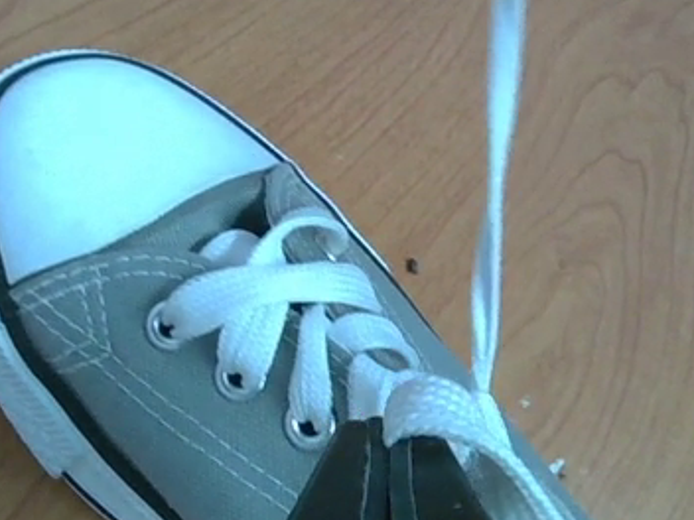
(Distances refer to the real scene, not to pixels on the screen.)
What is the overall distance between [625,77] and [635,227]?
77 millimetres

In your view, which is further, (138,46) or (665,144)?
(665,144)

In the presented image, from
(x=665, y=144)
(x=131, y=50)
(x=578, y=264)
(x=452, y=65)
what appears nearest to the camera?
(x=131, y=50)

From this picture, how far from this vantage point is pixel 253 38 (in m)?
0.25

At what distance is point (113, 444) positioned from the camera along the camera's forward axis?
0.15 m

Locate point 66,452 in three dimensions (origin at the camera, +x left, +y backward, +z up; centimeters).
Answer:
(5.4, -15.6, -3.7)

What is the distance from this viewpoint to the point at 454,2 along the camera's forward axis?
295mm

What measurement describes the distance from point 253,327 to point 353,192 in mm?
98

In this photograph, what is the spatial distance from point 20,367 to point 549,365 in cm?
14.8

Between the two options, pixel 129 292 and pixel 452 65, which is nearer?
pixel 129 292

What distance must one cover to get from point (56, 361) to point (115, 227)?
1.10 inches

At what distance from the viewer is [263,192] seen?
0.17 meters

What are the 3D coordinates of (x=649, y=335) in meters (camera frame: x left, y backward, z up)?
(-0.100, -0.253, -0.025)

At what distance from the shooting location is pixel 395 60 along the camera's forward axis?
26.8cm

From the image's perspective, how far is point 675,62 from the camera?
331 mm

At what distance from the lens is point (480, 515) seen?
0.234ft

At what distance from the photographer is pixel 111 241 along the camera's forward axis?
156 millimetres

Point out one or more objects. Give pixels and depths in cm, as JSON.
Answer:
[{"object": "sneaker", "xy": [137, 381], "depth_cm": 14.8}]
